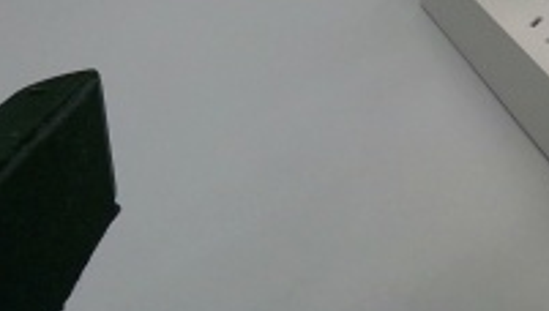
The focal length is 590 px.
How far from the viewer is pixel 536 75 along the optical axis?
0.21 m

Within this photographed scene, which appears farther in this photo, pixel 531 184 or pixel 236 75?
pixel 236 75

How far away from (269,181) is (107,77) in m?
0.10

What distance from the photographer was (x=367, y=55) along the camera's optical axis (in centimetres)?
27.3

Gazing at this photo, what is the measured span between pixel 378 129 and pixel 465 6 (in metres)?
0.07

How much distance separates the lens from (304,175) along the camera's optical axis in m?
0.23

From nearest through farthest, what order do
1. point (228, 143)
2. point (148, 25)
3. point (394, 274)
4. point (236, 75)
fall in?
point (394, 274)
point (228, 143)
point (236, 75)
point (148, 25)

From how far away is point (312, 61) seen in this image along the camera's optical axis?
27.5 cm

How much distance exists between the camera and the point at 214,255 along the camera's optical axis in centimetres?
20.8

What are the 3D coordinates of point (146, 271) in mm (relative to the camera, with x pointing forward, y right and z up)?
(207, -43, -39)

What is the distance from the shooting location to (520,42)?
0.22m

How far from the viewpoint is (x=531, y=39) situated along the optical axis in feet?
0.72

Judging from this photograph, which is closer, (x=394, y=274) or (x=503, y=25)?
(x=394, y=274)

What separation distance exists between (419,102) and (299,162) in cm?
5.9

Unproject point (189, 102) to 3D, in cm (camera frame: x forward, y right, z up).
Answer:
(26.4, -3.7, 2.4)

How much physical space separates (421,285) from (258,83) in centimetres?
12.1

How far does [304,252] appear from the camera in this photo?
0.669ft

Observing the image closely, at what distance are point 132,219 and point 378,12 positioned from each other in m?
0.16

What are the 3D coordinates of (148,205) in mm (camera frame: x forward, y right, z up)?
(226, -46, -19)

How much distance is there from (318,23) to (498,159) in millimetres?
118

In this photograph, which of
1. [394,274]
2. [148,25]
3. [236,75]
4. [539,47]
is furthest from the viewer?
[148,25]

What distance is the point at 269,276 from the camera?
0.20 m

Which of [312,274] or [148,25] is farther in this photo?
[148,25]
